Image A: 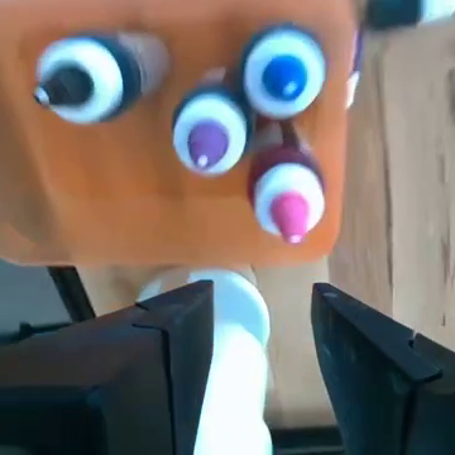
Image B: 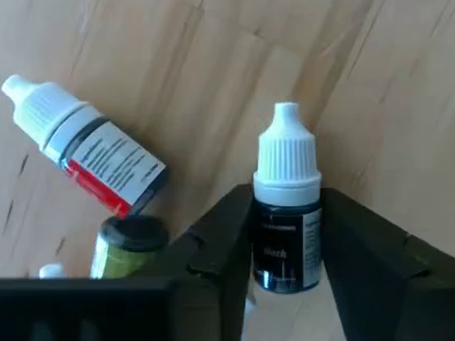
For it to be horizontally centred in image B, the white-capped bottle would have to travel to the right.
